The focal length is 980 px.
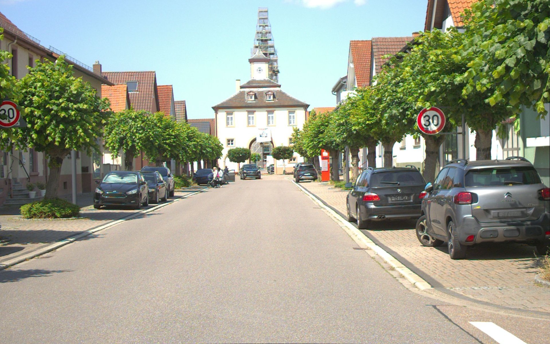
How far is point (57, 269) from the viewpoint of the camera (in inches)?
648

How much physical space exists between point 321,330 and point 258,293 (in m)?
2.87

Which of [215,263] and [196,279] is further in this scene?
[215,263]

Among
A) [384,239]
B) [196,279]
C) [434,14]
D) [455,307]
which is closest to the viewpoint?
[455,307]

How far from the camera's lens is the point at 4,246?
20055 millimetres

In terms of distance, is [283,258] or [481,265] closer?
[481,265]

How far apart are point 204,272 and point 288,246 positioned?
5.35 metres

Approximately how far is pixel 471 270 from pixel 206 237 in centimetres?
842

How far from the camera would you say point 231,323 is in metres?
9.58

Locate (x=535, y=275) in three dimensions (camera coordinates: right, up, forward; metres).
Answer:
(3.78, -1.53, 14.14)

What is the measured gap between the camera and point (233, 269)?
15.1 meters

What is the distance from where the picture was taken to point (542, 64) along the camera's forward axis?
12.1 meters

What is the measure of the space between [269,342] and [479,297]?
4.33 metres

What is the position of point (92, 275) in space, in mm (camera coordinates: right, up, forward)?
(-2739, -1614, 14884)

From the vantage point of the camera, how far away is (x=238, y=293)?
12.1 metres

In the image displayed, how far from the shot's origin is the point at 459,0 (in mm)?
37996

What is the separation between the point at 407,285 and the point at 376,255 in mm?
4522

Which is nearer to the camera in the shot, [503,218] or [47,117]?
[503,218]

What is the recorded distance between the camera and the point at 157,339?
28.3ft

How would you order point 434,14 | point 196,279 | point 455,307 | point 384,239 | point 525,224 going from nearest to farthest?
1. point 455,307
2. point 196,279
3. point 525,224
4. point 384,239
5. point 434,14

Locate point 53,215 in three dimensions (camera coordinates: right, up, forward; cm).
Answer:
(-684, -146, 3054)

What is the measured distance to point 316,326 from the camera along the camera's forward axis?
9.38 m

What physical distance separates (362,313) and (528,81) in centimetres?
390
